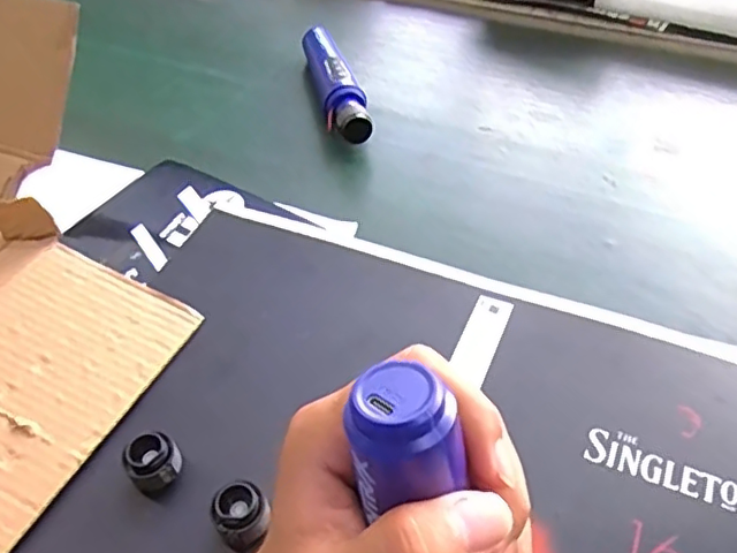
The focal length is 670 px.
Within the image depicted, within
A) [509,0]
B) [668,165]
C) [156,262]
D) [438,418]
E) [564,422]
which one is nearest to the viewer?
[438,418]

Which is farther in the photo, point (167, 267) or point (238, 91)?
point (238, 91)

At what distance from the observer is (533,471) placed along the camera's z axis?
373 millimetres

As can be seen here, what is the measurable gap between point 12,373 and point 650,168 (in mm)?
502

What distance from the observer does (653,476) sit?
0.37 metres

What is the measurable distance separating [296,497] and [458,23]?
0.68 m

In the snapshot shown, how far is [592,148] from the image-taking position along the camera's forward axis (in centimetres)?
58.8

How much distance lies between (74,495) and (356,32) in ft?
1.90

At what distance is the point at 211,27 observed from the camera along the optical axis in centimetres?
78.7

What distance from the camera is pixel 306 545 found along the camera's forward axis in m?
0.20

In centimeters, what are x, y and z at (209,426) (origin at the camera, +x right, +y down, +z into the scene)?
(-9.6, 9.0, 40.4)

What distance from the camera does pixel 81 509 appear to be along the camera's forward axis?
0.38 metres

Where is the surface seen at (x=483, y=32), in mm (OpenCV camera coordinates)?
(129, -274, 758)

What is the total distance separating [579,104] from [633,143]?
0.260 ft

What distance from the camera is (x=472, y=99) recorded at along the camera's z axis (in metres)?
0.66

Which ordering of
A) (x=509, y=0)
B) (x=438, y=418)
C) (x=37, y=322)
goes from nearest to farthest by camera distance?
1. (x=438, y=418)
2. (x=37, y=322)
3. (x=509, y=0)

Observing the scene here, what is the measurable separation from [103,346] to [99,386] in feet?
0.10

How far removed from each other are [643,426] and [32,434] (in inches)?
14.03

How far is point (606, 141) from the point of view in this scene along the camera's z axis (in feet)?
1.95

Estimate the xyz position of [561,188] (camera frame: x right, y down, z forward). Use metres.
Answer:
(0.158, -0.072, 0.553)

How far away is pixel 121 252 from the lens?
0.52m

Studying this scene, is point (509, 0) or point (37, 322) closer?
point (37, 322)

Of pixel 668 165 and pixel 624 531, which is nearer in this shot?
pixel 624 531
